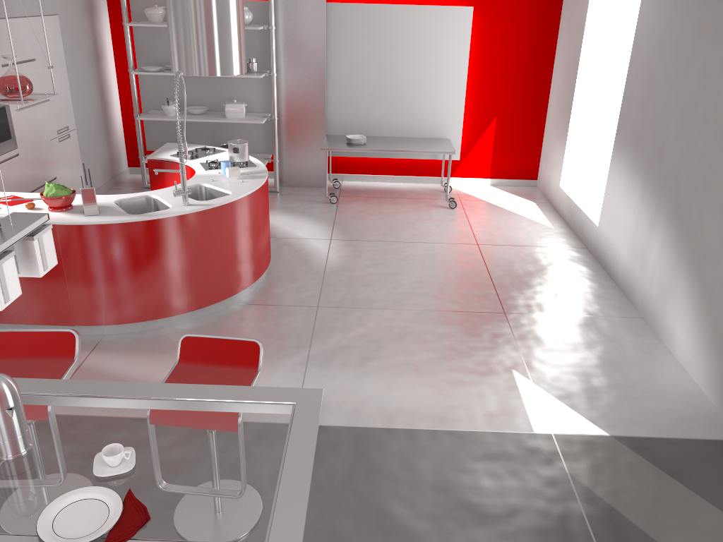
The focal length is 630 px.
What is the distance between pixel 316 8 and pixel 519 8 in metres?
2.43

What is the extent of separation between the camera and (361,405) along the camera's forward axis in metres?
3.85

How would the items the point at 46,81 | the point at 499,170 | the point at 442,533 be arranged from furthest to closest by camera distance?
the point at 499,170 → the point at 46,81 → the point at 442,533

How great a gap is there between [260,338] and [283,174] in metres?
3.88

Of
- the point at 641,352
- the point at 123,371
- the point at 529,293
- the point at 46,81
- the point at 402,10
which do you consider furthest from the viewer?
the point at 402,10

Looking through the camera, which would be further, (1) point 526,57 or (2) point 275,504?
(1) point 526,57

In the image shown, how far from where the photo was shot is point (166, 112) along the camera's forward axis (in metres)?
7.38

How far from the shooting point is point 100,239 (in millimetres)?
4225

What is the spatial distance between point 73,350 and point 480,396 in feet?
7.83

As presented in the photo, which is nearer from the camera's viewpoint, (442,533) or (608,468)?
(442,533)

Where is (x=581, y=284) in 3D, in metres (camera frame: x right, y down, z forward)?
(1.95, 0.12, 5.55)

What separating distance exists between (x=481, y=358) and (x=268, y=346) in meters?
1.51

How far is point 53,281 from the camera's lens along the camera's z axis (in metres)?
4.32

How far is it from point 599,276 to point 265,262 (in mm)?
3013

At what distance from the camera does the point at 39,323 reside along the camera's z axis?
447 centimetres

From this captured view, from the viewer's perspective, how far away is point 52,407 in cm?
213

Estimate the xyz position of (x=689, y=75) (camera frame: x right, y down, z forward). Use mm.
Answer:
(2304, -1376, 4398)

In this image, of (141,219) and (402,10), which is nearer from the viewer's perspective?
(141,219)

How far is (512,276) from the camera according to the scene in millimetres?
5666

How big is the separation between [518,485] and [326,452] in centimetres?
103

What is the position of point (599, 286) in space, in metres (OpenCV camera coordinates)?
(2.11, 0.13, 5.53)

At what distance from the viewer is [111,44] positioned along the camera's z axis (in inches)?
305

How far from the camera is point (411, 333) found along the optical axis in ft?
15.3
